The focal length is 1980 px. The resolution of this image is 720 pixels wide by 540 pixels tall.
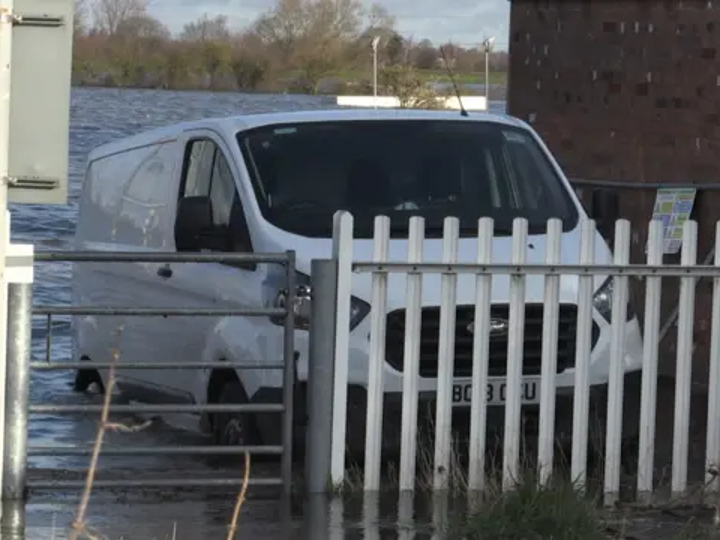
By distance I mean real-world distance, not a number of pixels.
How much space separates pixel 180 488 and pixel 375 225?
160 cm

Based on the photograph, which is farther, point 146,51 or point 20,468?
point 146,51

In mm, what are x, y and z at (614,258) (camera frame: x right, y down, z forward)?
(1197, -53, 9299)

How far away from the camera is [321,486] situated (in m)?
9.11

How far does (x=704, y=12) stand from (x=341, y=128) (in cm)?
392

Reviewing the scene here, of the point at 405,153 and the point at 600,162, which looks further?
the point at 600,162

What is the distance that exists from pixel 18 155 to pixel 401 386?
4.15 m

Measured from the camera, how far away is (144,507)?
8.85 m

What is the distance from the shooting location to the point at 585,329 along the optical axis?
30.0 ft

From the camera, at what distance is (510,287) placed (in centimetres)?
909

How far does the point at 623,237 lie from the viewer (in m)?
9.26

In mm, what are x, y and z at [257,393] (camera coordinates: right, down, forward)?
(-497, 598, 9546)

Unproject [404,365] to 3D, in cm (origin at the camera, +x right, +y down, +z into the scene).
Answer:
(21, 45, 926)

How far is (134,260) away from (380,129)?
2.40 metres

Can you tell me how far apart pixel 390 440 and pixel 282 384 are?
24.8 inches

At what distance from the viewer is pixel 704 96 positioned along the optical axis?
13660 millimetres

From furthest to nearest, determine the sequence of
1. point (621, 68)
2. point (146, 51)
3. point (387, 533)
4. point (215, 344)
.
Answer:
point (146, 51), point (621, 68), point (215, 344), point (387, 533)

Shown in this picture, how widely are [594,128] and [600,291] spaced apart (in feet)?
17.1

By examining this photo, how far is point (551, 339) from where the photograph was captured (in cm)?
912

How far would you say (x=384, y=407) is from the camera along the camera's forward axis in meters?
9.46

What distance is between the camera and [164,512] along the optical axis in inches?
344

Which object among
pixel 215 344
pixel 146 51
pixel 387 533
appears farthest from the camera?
pixel 146 51

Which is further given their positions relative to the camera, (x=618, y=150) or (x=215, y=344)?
(x=618, y=150)
